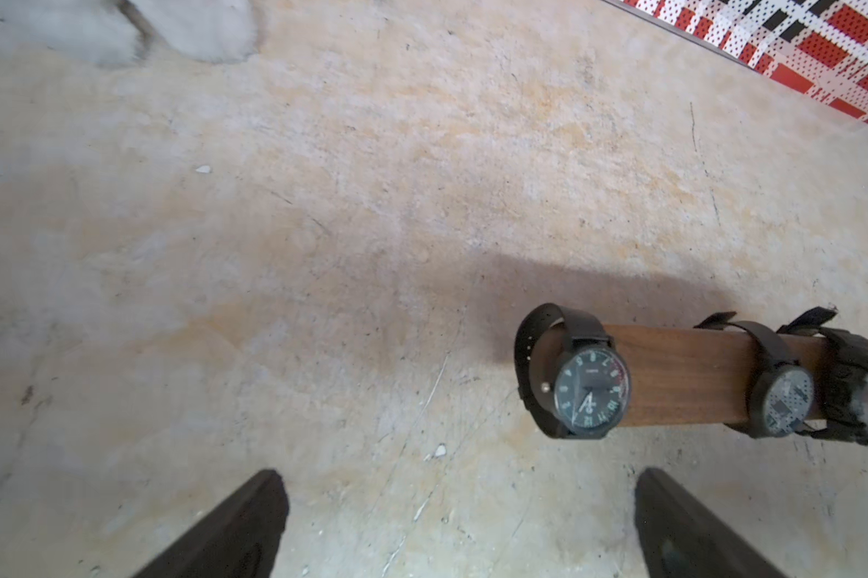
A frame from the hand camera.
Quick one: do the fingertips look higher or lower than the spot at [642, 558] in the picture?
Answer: The fingertips are higher in the picture.
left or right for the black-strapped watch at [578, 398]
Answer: In this image, the black-strapped watch at [578, 398] sits on the gripper's right.
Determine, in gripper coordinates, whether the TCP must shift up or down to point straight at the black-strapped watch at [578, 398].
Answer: For pointing at the black-strapped watch at [578, 398], the required vertical shift in the gripper frame is down.
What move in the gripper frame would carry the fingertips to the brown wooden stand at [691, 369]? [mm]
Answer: The hand-frame displacement from the fingertips to the brown wooden stand at [691, 369] is 125 millimetres right, 41 millimetres down and 94 millimetres forward.
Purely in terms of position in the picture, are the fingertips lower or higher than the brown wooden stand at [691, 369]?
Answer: In the picture, the fingertips appear lower than the brown wooden stand at [691, 369].
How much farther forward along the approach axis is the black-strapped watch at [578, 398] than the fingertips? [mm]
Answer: The approach-axis offset between the TCP and the black-strapped watch at [578, 398] is 67 millimetres.
